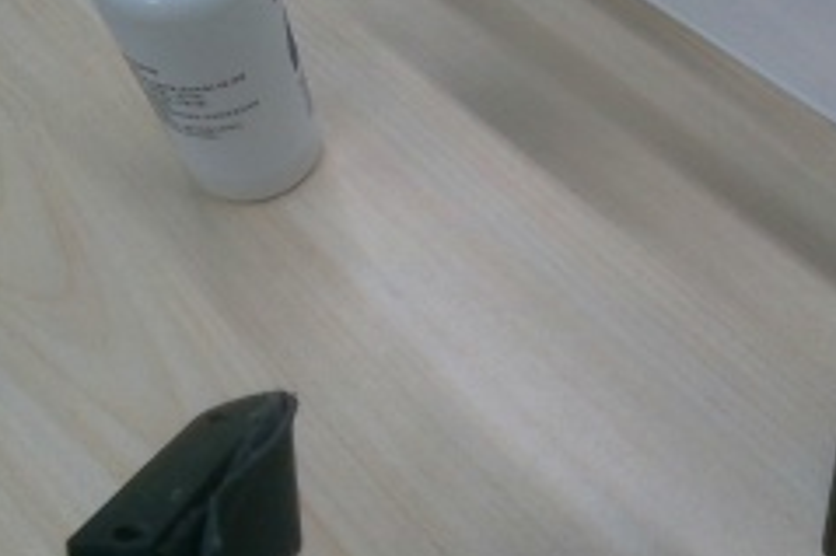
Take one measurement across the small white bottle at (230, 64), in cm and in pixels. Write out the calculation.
Real span: about 2.9 cm
Endpoints: (146, 92), (295, 43)
Span in the image = sqrt((295 - 146)^2 + (92 - 43)^2) = 157 px
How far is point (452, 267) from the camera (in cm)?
16.0
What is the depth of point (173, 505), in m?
0.068
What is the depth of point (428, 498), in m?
0.140
